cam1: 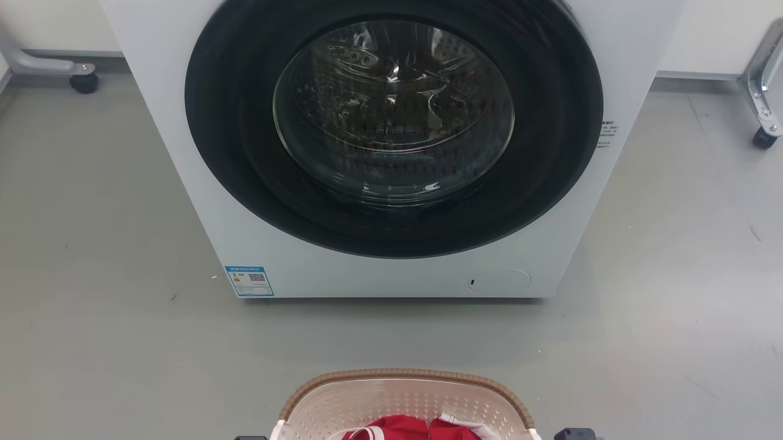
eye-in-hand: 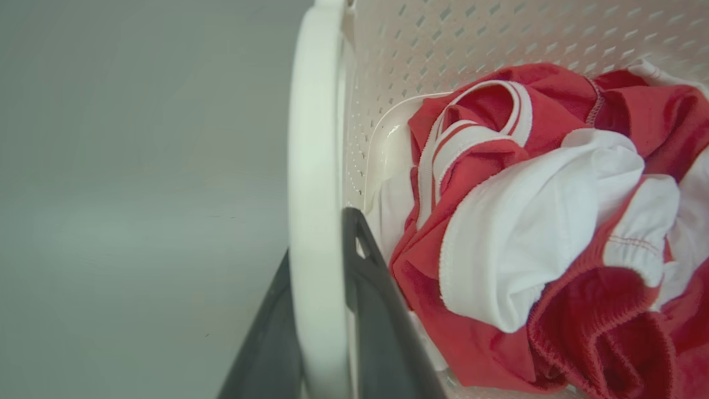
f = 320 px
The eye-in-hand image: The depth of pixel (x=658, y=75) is 193 mm.
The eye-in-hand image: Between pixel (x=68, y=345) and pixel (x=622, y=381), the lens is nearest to pixel (x=622, y=381).
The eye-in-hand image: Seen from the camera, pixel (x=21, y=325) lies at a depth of 317 mm.
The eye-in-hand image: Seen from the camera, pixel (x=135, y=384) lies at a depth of 266 mm.
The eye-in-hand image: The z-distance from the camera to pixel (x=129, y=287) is 309 mm.
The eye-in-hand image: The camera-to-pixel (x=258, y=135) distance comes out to 383 mm.
